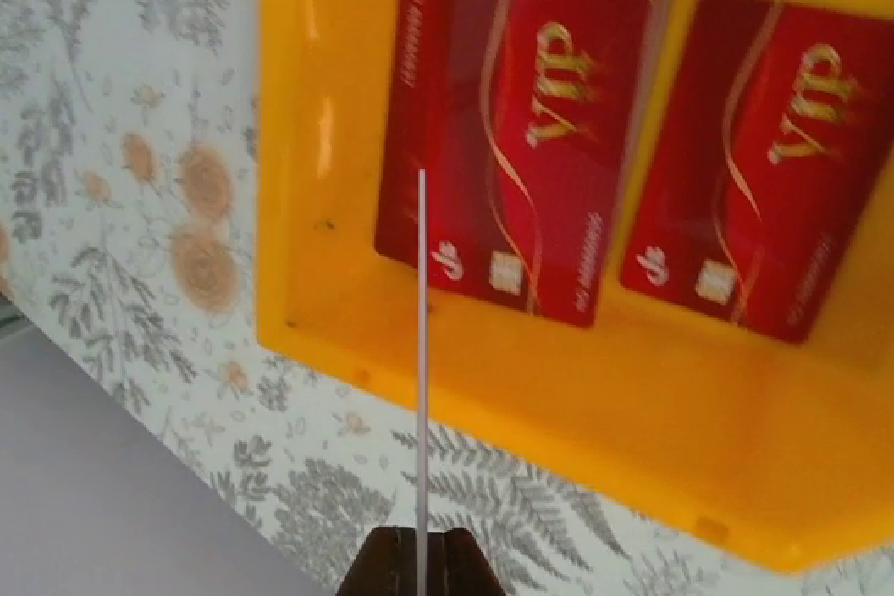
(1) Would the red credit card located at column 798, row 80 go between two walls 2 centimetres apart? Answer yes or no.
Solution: no
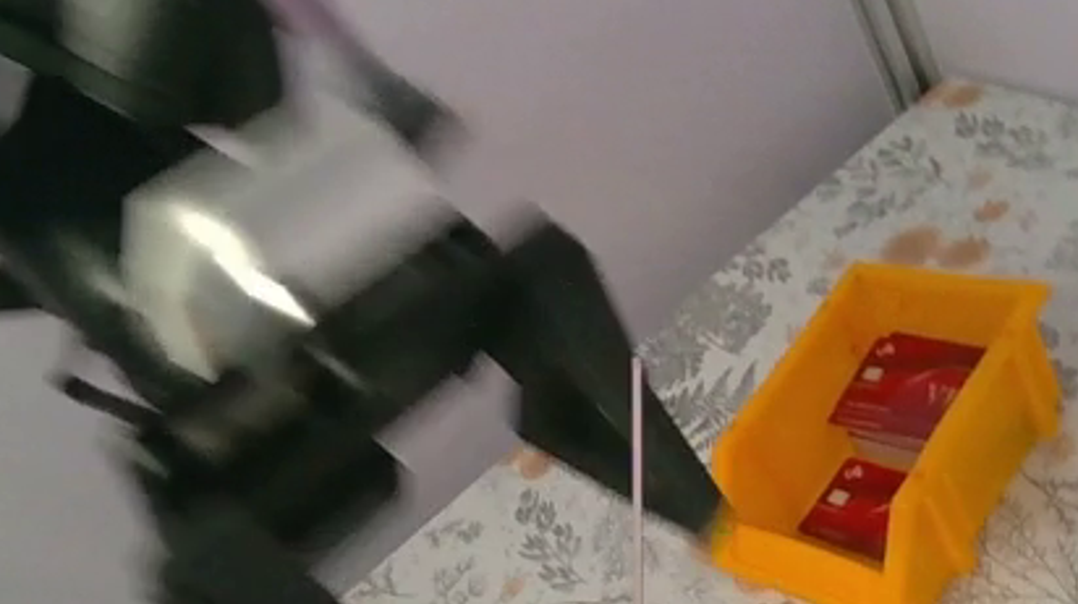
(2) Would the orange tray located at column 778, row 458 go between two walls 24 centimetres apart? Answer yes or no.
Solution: yes
